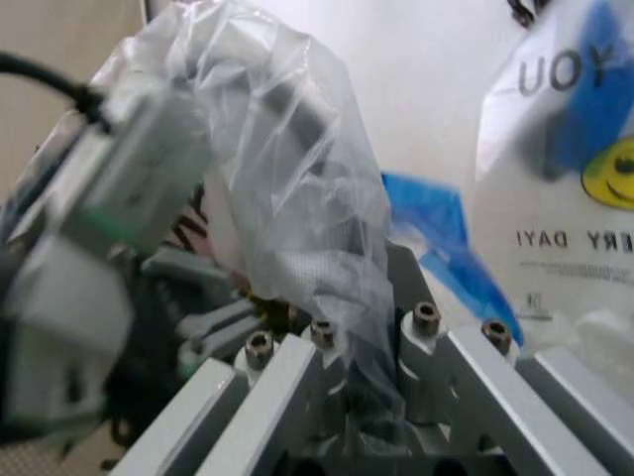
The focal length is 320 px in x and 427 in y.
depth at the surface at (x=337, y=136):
11.3 centimeters
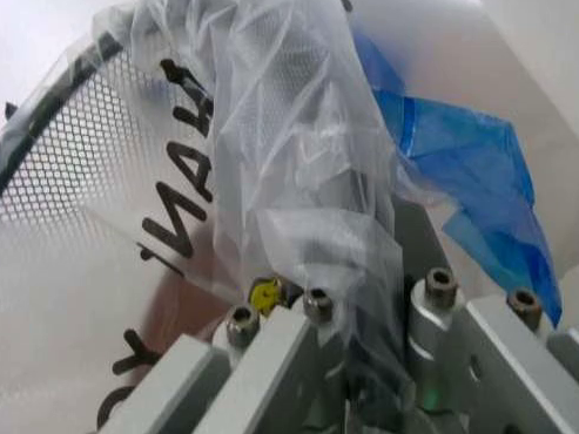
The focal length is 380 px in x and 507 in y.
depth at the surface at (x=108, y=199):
18.6 centimeters
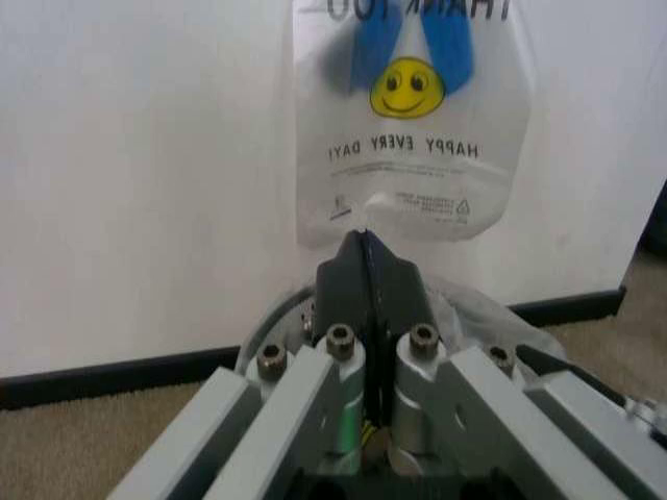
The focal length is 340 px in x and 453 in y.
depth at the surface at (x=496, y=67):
41.3 centimeters
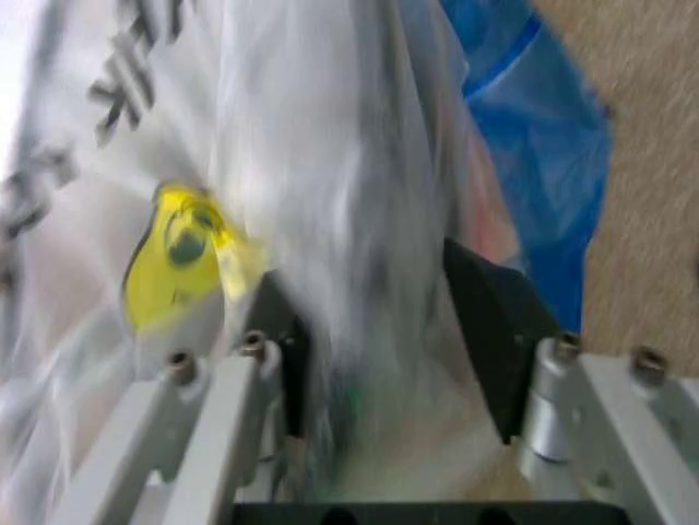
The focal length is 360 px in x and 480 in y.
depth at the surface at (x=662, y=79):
23.8 centimeters
